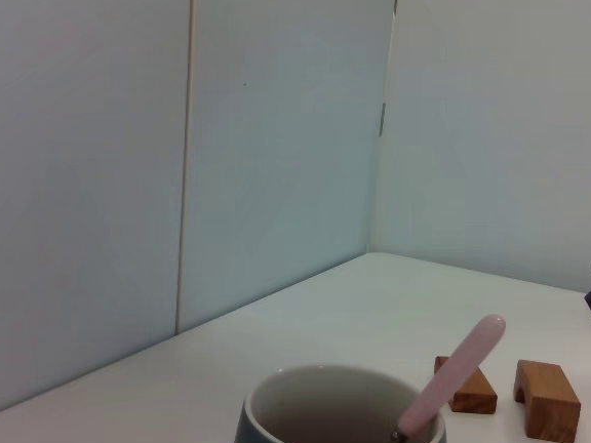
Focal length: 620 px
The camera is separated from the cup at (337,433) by 27 cm.
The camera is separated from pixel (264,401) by 26 cm.
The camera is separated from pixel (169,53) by 46 cm.
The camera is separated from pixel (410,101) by 81 cm.
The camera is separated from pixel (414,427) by 24 cm.
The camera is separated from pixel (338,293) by 66 cm.
